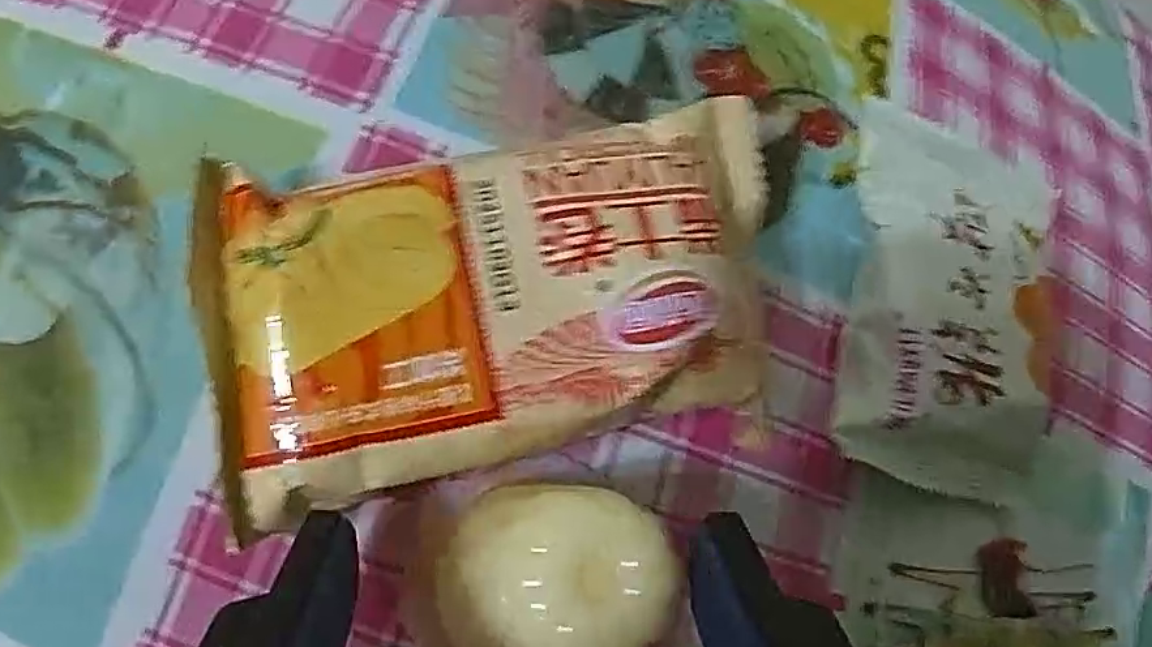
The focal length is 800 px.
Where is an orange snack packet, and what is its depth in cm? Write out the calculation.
Location: (470, 318)
Opposite edges: (209, 358), (751, 283)
Apparent size = √((751 - 209)² + (358 - 283)²) = 547 px
Physical size ≈ 8.9 cm
Depth = focal length · physical size / apparent size = 800 · 8.9 / 547 = 13.0 cm
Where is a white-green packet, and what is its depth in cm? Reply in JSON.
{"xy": [946, 331], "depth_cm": 15.2}
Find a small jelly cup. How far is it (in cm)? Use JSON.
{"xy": [557, 599], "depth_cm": 9.9}
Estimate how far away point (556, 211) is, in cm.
12.5
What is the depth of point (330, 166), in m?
0.15
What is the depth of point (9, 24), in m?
0.15
